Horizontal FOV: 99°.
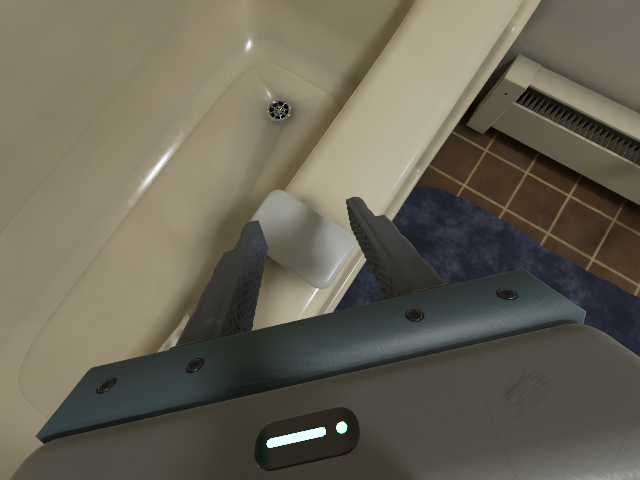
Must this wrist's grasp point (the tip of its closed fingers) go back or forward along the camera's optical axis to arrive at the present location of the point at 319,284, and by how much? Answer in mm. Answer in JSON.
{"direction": "forward", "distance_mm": 83}

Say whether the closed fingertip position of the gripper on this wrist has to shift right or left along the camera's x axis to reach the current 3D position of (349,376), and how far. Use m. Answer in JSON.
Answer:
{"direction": "right", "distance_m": 0.017}

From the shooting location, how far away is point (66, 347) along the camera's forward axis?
0.674m

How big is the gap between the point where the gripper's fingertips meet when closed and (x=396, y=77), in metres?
0.282

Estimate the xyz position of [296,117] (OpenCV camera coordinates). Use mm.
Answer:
(-62, -326, 735)

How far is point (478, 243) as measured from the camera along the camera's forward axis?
0.690 metres

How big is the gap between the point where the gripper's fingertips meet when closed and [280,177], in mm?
533

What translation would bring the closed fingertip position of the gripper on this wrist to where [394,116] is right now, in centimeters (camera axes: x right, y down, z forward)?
(10.7, -14.8, 15.1)

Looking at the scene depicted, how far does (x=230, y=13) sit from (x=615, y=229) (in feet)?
3.629

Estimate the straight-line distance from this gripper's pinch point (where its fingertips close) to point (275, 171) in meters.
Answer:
0.543

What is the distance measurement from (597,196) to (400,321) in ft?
3.093

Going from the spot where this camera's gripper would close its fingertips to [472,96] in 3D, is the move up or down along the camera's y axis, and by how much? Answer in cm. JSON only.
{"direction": "up", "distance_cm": 22.3}

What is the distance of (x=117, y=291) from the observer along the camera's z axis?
689mm

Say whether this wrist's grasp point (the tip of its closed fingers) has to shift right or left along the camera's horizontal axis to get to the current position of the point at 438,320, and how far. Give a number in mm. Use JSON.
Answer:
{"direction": "right", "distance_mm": 40}

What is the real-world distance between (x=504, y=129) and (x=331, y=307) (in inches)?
23.90

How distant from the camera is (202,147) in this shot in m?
0.738

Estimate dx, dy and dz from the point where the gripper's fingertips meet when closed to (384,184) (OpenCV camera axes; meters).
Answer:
(0.091, -0.057, 0.137)

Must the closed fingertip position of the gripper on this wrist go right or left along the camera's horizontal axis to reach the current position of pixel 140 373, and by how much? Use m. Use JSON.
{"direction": "left", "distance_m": 0.037}

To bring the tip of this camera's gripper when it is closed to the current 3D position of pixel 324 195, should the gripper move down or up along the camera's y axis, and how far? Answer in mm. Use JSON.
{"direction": "up", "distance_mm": 44}

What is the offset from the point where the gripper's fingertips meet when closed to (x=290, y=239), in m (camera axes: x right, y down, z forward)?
(-0.021, 0.011, 0.092)
